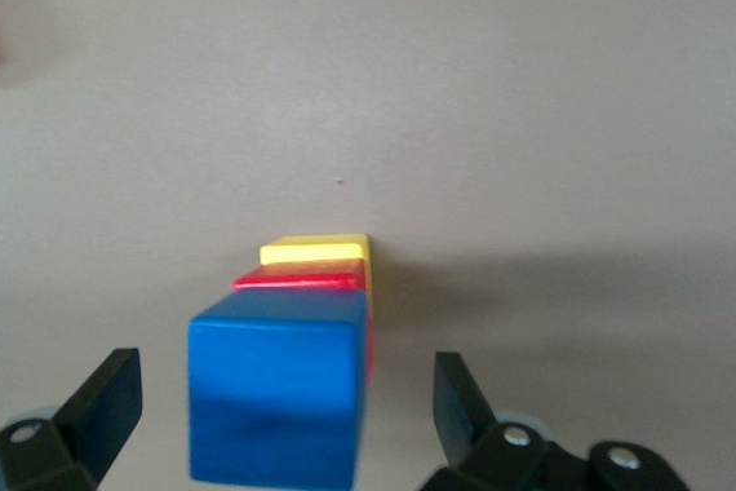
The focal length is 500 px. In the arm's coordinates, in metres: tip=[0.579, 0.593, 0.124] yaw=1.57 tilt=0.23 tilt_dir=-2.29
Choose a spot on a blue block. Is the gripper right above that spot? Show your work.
Blue block: pixel (275, 354)
Going straight down, the gripper lands at: (293, 364)
Gap right in the picture ~ 0.001 m
Gap up in the picture ~ 0.011 m
Picture right, in the arm's axes = (cos(yaw), sin(yaw)) = (cos(1.57), sin(1.57)) = (0.001, 1.000)
Picture up, in the arm's axes = (-sin(yaw), cos(yaw)) = (-1.000, 0.001)
Move = gap right * picture right + gap up * picture up = 0.001 * (0.001, 1.000) + 0.011 * (-1.000, 0.001) = (-0.011, 0.001) m
Target = tip + move = (0.579, 0.593) + (-0.011, 0.001) = (0.568, 0.594) m
Distance to move = sqrt((-0.011)**2 + 0.001**2) = 0.011 m
Lined up (within 0.02 m)? 0.011 < 0.02, so yes
